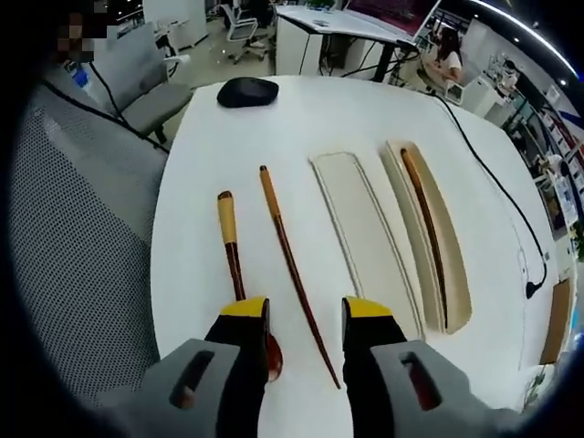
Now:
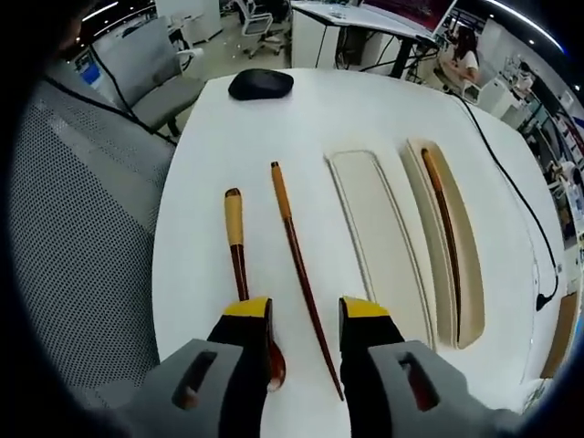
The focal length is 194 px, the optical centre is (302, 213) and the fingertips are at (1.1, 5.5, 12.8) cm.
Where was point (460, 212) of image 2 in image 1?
[440, 208]
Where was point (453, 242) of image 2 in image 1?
[435, 237]
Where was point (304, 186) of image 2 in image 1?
[290, 187]
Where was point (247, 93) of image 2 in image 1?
[235, 101]
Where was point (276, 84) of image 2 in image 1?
[262, 91]
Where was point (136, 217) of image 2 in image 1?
[132, 222]
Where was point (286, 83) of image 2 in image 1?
[272, 90]
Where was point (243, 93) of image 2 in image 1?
[231, 101]
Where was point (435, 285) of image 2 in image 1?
[419, 277]
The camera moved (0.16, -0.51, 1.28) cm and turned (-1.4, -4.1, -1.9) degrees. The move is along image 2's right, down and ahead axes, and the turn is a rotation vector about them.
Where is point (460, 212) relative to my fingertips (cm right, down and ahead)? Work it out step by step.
Same point in image 1: (440, 208)
Lens distortion: too large to triangulate
Depth ≈ 15.9 cm
Right of the camera ≈ 17.2 cm
Down from the camera ≈ -0.1 cm
From the fingertips = (right, down, depth) - fingertips = (17.2, -0.1, 15.9) - (1.1, 5.5, 12.8) = (16.1, -5.6, 3.1) cm
Is that point where the fingertips would close? no
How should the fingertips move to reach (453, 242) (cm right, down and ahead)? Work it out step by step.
Same point in image 1: (435, 237)
Lens distortion: too large to triangulate
Depth ≈ 15.6 cm
Right of the camera ≈ 15.9 cm
Down from the camera ≈ 3.1 cm
From the fingertips = (right, down, depth) - fingertips = (15.9, 3.1, 15.6) - (1.1, 5.5, 12.8) = (14.8, -2.4, 2.8) cm
Is that point where the fingertips would close? no
